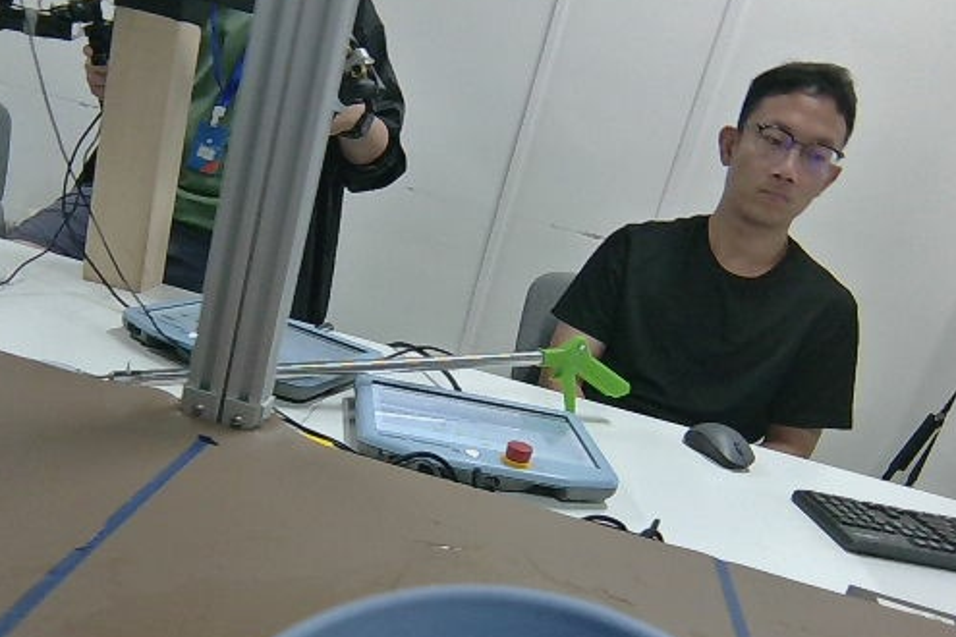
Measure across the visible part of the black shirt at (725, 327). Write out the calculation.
Real span ≈ 48.9 cm
Edges: (568, 288), (855, 360)
Span in the image = √((855 − 568)² + (360 − 288)²) = 296 px
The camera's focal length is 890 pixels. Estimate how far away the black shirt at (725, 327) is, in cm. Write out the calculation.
Distance from the camera = focal length × real span ÷ span in the image = 890 × 48.9 ÷ 296 = 147.0 cm
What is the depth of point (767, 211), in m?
1.453
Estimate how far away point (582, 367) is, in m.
1.235
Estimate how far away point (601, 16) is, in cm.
235.4
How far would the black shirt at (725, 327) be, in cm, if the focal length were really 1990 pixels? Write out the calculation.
Distance from the camera = focal length × real span ÷ span in the image = 1990 × 48.9 ÷ 296 = 328.8 cm
